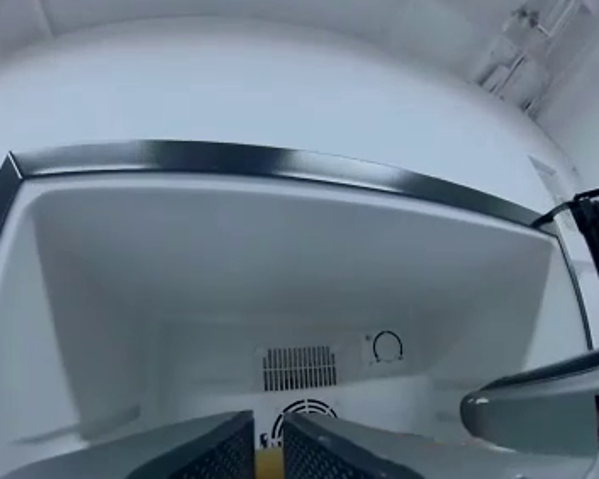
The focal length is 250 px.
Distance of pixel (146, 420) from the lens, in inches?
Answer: roughly 7.7 in
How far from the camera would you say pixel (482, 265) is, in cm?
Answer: roughly 19.7 cm
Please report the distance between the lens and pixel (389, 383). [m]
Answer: roughly 0.293 m
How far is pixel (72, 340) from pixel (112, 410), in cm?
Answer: roughly 8.2 cm
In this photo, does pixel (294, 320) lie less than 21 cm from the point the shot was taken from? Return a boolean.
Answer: false
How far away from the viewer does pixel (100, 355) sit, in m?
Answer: roughly 0.134 m
